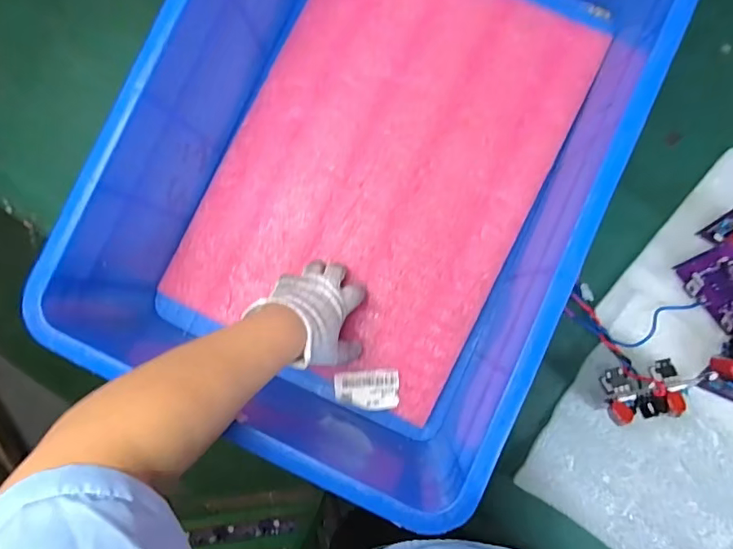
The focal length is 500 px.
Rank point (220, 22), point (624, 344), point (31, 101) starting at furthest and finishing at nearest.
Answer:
1. point (31, 101)
2. point (624, 344)
3. point (220, 22)

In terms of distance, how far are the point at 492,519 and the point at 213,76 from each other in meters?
0.605

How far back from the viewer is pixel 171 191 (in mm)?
547

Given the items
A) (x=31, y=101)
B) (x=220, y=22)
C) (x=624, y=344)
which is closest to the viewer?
(x=220, y=22)

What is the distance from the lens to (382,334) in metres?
0.588

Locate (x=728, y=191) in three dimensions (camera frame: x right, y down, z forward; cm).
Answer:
(42.3, -9.7, 57.9)

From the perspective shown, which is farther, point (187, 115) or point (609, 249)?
point (609, 249)

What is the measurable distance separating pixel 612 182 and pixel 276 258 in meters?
0.374

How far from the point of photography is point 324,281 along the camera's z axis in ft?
1.770

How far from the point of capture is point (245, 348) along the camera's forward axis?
38.5 centimetres

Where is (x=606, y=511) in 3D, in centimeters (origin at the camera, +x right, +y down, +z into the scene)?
(27.3, 26.9, 57.0)

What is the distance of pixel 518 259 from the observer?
0.568 meters

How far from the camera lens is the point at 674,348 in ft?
1.820

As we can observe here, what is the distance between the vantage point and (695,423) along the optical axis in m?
0.569

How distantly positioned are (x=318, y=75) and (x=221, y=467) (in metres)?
0.985

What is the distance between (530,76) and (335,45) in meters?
0.242

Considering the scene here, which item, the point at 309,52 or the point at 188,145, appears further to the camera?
the point at 309,52

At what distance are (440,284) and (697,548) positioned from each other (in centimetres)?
41.1

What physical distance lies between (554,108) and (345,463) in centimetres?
48.0

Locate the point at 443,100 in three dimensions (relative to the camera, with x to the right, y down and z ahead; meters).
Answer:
(0.093, -0.213, 0.603)

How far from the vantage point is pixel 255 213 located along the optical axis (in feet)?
2.003

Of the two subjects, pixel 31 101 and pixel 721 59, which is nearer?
pixel 721 59

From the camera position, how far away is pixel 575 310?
0.577 meters
